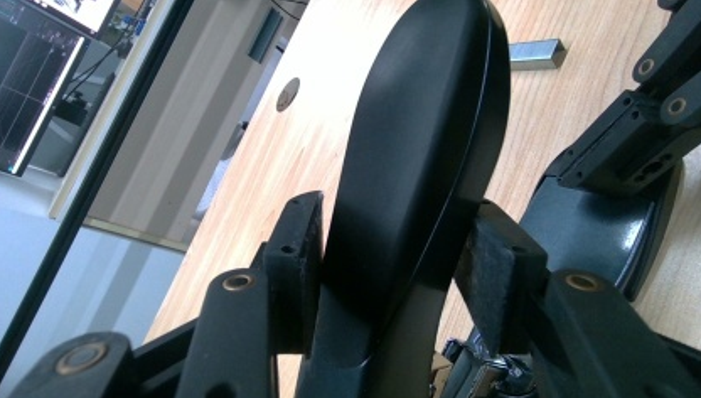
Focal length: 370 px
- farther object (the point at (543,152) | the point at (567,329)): The point at (543,152)
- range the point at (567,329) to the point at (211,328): 0.056 m
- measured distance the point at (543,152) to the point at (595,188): 0.060 m
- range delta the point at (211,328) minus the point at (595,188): -0.080 m
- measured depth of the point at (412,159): 0.069 m
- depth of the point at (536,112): 0.203 m
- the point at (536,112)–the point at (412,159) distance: 0.168 m
